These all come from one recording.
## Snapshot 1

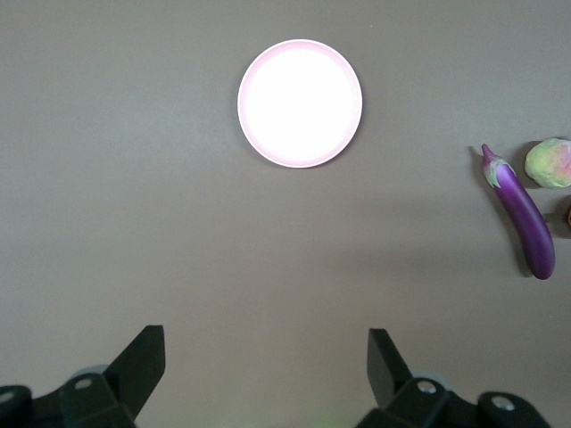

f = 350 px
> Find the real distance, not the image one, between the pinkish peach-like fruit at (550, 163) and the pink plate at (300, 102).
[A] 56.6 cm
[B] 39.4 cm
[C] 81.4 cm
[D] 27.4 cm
[B]
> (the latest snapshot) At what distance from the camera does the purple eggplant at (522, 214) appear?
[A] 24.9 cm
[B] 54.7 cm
[B]
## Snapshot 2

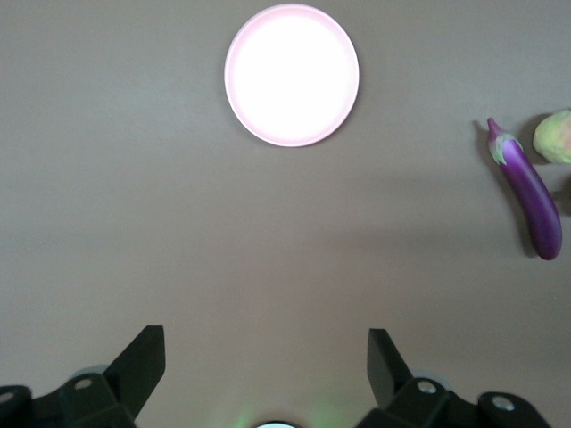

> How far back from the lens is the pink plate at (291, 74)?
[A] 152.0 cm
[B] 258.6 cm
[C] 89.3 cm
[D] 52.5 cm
[D]
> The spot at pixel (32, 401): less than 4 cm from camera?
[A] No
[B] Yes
[A]
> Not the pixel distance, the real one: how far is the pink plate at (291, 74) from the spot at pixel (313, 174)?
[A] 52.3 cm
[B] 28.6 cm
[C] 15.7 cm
[C]
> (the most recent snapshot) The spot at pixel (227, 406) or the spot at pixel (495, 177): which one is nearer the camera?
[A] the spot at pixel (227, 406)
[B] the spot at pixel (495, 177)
[B]
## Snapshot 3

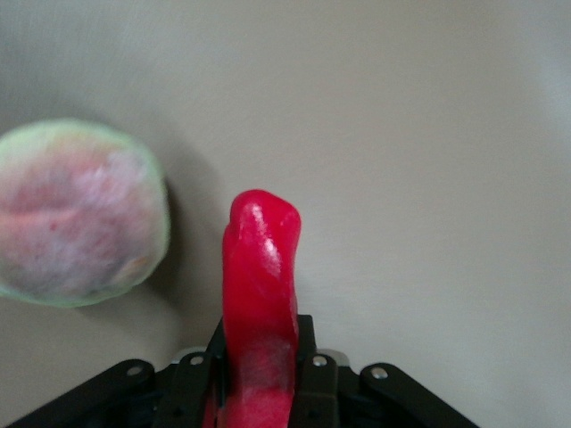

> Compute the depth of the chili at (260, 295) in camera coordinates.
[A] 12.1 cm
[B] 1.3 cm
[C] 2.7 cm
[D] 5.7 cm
[A]
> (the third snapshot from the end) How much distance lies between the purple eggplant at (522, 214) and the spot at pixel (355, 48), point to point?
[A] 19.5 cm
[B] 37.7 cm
[B]
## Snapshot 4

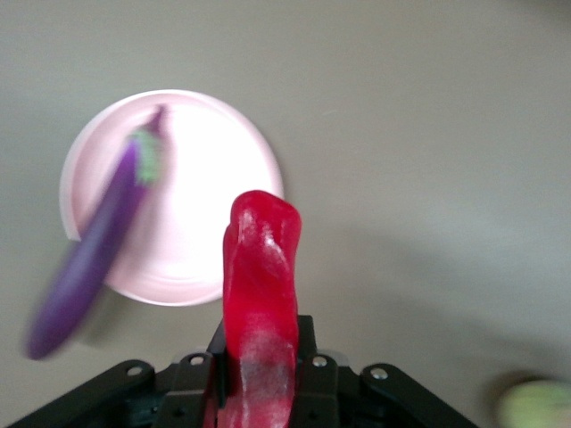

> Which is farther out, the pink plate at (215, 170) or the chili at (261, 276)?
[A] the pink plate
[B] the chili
[A]
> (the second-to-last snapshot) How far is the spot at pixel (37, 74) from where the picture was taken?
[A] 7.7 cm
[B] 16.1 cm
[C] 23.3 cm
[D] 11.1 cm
[B]
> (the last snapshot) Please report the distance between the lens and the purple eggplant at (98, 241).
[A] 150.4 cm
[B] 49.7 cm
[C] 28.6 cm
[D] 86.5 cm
[C]
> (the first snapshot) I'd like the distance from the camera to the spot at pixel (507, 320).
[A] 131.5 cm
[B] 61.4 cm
[B]
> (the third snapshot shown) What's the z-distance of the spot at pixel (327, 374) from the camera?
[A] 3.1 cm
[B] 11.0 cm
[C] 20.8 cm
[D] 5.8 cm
[B]
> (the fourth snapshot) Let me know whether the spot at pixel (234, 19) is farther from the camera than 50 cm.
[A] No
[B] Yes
[A]
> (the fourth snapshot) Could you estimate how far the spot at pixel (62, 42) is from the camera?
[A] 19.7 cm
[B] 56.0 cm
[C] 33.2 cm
[C]
